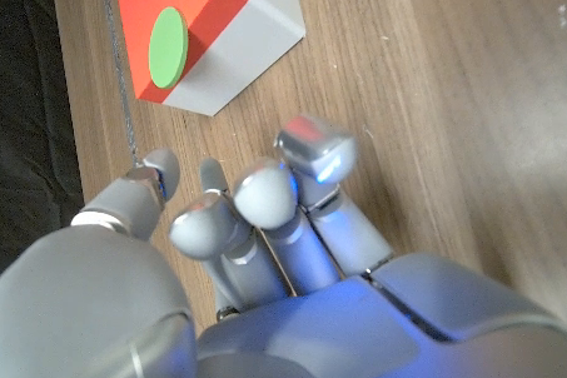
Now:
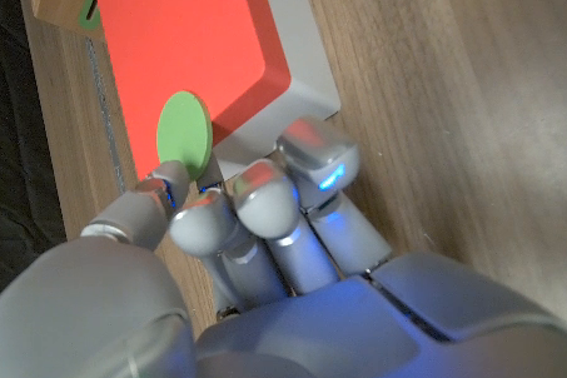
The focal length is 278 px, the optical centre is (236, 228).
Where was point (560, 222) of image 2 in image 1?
[468, 105]
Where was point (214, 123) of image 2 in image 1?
[190, 34]
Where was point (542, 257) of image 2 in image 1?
[454, 138]
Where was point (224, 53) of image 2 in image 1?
out of view
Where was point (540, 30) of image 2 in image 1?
out of view
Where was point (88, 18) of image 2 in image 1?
out of view
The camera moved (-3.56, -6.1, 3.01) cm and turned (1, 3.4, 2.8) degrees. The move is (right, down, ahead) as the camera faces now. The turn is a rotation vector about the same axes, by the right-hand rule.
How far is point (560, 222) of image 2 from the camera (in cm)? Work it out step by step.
In image 1: (468, 105)
Lens distortion: small, but non-square pixels can throw off triangulation
Estimated depth ~ 12.7 cm
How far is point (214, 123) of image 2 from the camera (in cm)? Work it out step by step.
In image 1: (190, 34)
Lens distortion: small, but non-square pixels can throw off triangulation
Estimated depth ~ 15.5 cm
